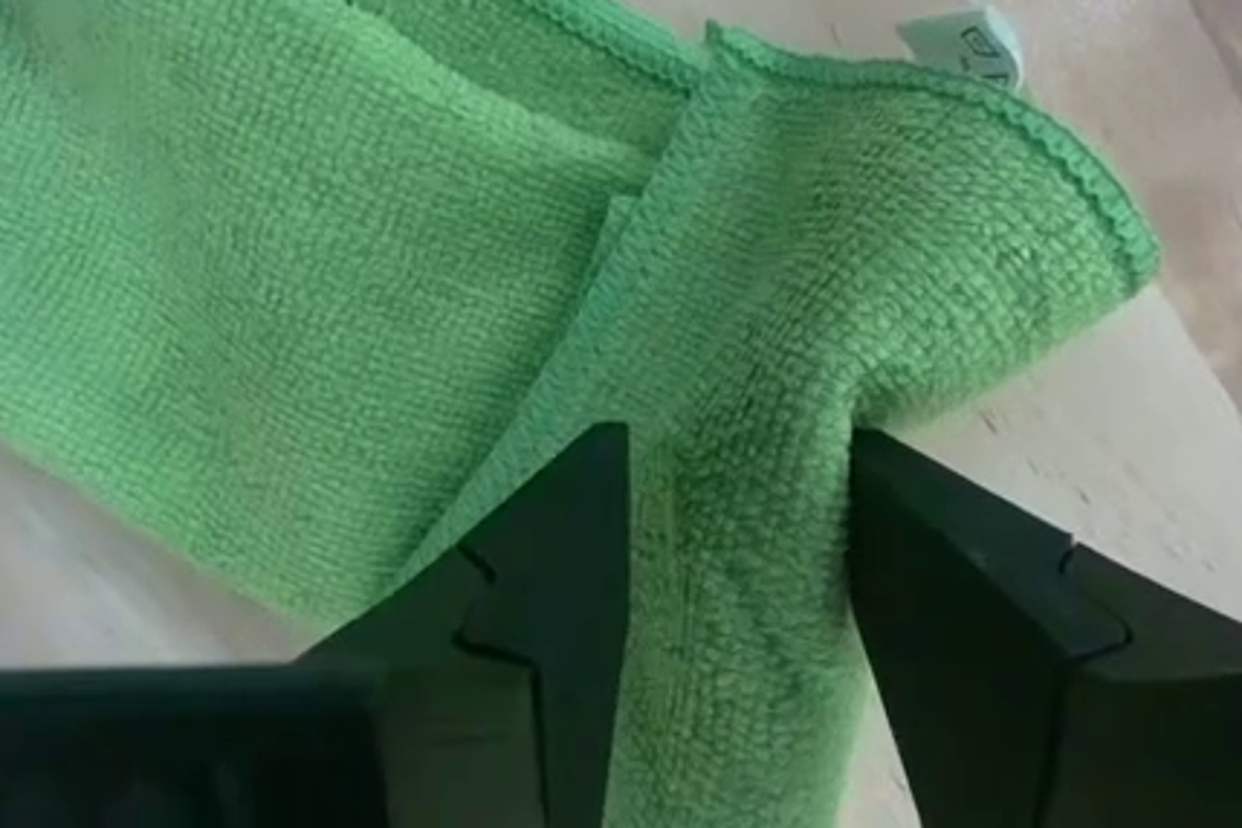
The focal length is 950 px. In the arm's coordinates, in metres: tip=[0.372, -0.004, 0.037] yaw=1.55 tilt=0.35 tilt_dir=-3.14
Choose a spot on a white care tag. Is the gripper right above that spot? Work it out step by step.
White care tag: at (965, 41)
Where the gripper would land: (760, 467)
Offset right in the picture ≈ 0.036 m
Offset up in the picture ≈ 0.059 m
Picture right, in the arm's axes = (cos(yaw), sin(yaw)) = (cos(1.55), sin(1.55)) = (0.021, 1.000)
Picture up, in the arm's axes = (-sin(yaw), cos(yaw)) = (-1.000, 0.021)
Move = offset right * picture right + offset up * picture up = 0.036 * (0.021, 1.000) + 0.059 * (-1.000, 0.021) = (-0.058, 0.037) m
Target = tip + move = (0.372, -0.004) + (-0.058, 0.037) = (0.314, 0.033) m
Length of the move = sqrt((-0.058)^2 + 0.037^2) = 0.069 m
Lined up (within 0.02 m)? 0.069 >= 0.02, so no
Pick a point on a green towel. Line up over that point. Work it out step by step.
Green towel: at (238, 175)
Where the gripper would land: (760, 467)
Offset right in the picture ≈ -0.072 m
Offset up in the picture ≈ 0.037 m
Picture right, in the arm's axes = (cos(yaw), sin(yaw)) = (cos(1.55), sin(1.55)) = (0.021, 1.000)
Picture up, in the arm's axes = (-sin(yaw), cos(yaw)) = (-1.000, 0.021)
Move = offset right * picture right + offset up * picture up = -0.072 * (0.021, 1.000) + 0.037 * (-1.000, 0.021) = (-0.039, -0.071) m
Target = tip + move = (0.372, -0.004) + (-0.039, -0.071) = (0.333, -0.075) m
Length of the move = sqrt((-0.039)^2 + (-0.071)^2) = 0.081 m
Lined up already (within 0.02 m)? 0.081 >= 0.02, so no
